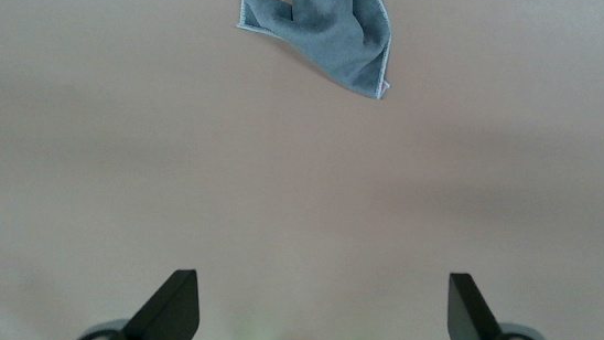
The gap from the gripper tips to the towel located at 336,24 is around 0.388 meters.
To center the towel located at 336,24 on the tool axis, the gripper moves 0.008 meters left and 0.139 meters up.
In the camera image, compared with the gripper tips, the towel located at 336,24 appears higher.
